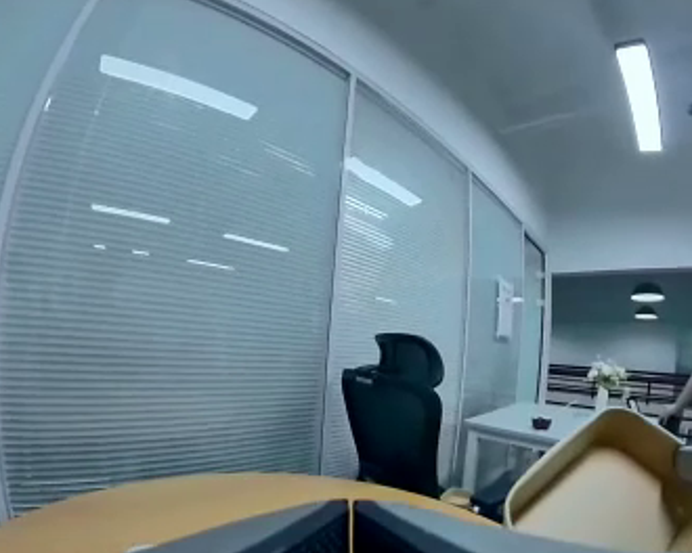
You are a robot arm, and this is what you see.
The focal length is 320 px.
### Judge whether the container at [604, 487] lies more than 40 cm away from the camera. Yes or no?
no

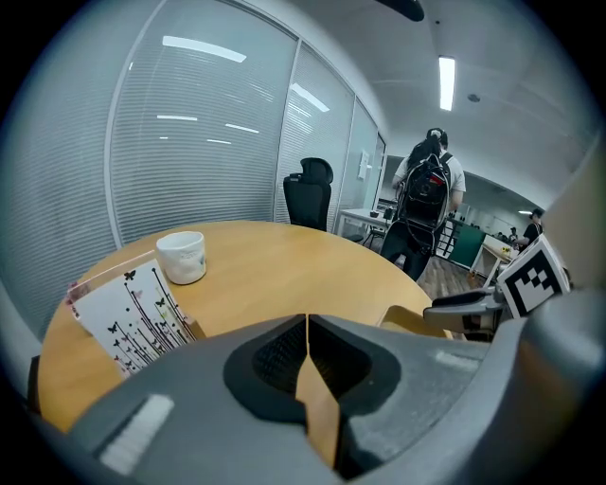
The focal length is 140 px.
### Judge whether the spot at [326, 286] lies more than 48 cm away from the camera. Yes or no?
no

